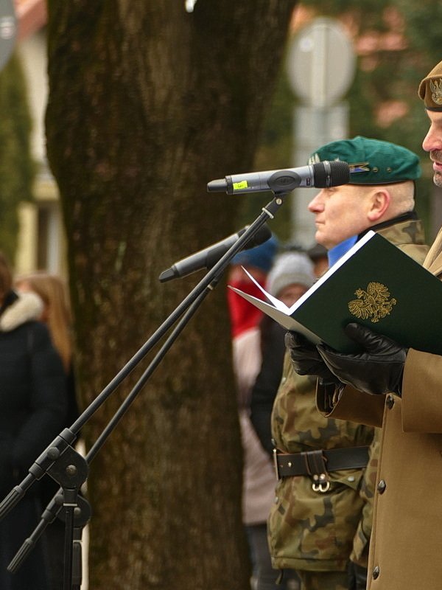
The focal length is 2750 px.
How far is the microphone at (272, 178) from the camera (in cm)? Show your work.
Edge pixels: (207, 190), (355, 169)
Real size across the view ≈ 39.7 cm
Size in the image = √((355 - 207)² + (190 - 169)²) = 149 px
Distance from the camera = focal length · real size / size in the image = 2750 · 39.7 / 149 = 732.7 cm
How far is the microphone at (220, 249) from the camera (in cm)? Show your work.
Edge pixels: (159, 281), (268, 228)
Real size across the view ≈ 33.8 cm
Size in the image = √((268 - 159)² + (281 - 228)²) = 121 px
Distance from the camera = focal length · real size / size in the image = 2750 · 33.8 / 121 = 768.2 cm
